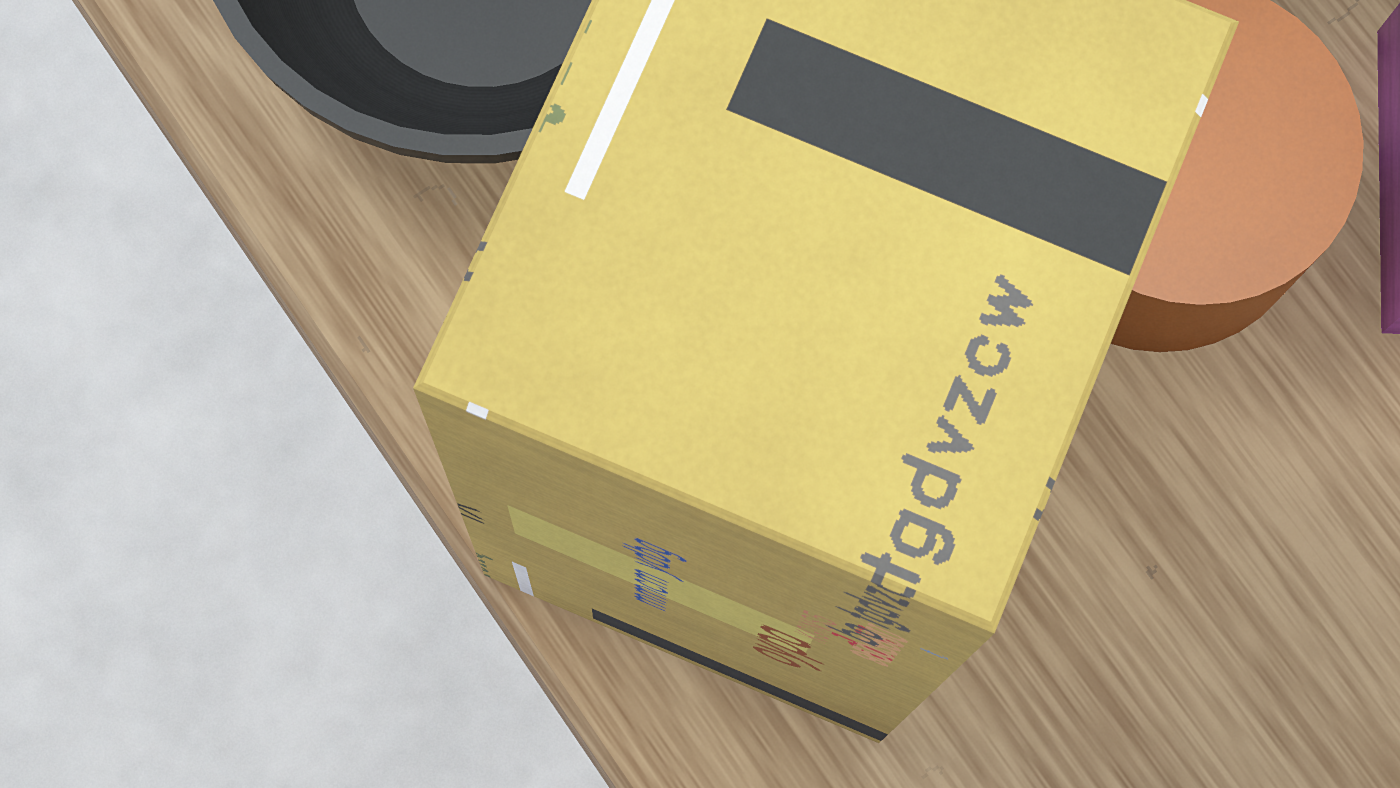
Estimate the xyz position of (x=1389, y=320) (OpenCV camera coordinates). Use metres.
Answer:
(0.103, -0.011, 0.388)

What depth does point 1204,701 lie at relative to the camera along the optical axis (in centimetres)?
37.9

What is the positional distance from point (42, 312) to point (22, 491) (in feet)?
0.271

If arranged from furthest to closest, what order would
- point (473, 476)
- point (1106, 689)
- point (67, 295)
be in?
point (67, 295), point (1106, 689), point (473, 476)

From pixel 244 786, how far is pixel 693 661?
2.620ft

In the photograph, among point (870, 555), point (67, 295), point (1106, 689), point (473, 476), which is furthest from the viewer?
point (67, 295)

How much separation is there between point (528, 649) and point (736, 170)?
134 mm

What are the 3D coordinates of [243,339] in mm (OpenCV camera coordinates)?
(-207, -25, 1180)

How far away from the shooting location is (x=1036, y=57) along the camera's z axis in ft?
0.876

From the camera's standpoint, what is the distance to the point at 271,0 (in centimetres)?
38.3

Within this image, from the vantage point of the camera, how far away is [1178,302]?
0.363 meters

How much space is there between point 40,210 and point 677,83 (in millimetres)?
975

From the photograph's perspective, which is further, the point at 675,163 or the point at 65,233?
the point at 65,233

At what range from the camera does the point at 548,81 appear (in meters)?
0.392

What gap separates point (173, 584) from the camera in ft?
3.791

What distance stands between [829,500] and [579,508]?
0.040 meters

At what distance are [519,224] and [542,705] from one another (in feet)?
2.955

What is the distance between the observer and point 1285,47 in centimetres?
37.2

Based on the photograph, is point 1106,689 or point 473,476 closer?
point 473,476

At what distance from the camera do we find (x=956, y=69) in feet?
0.875

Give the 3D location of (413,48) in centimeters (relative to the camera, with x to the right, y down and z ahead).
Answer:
(-4.3, -5.2, 39.4)

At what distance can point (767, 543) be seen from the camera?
0.259 m

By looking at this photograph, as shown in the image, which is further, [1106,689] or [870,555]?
[1106,689]
